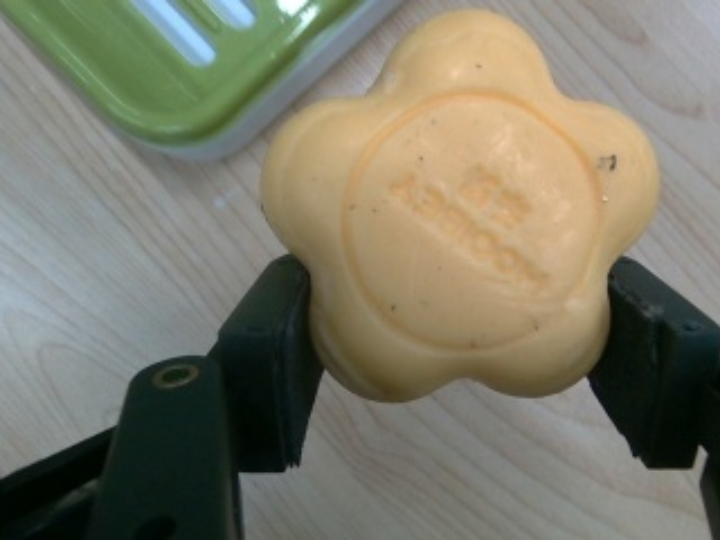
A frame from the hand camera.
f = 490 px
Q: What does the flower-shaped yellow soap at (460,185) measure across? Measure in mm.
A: 60mm
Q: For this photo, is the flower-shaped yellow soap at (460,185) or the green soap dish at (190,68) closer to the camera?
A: The flower-shaped yellow soap
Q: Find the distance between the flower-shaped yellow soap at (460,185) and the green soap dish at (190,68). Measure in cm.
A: 12.7cm
